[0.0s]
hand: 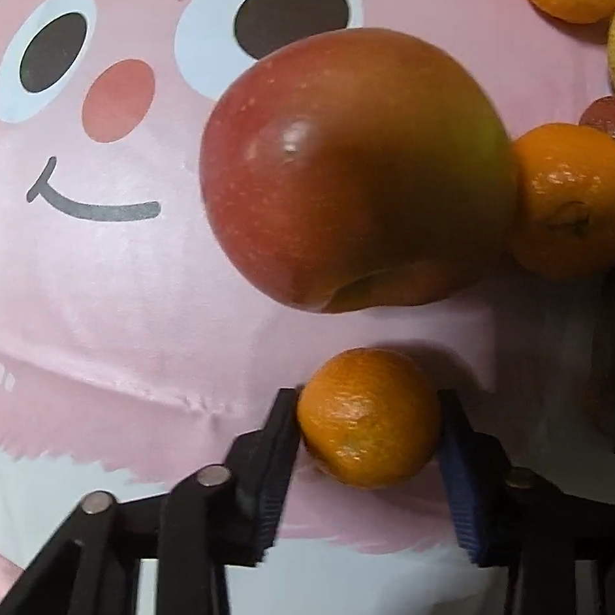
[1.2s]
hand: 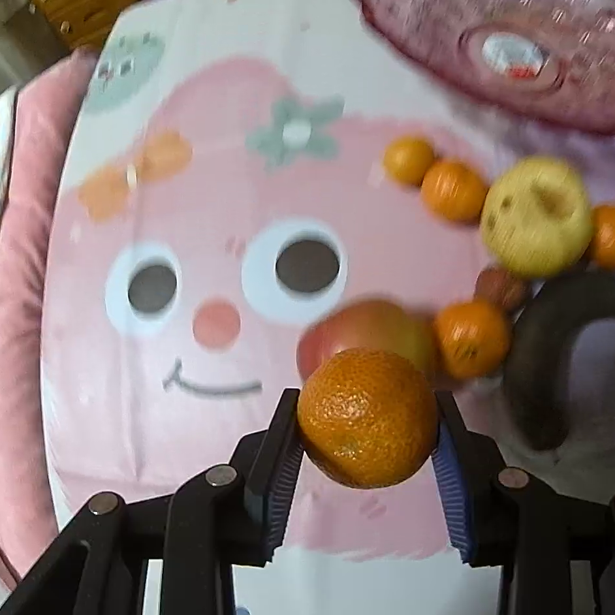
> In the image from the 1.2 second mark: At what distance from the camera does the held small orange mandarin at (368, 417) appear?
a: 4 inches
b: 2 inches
a
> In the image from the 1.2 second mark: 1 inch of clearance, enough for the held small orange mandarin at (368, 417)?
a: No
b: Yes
a
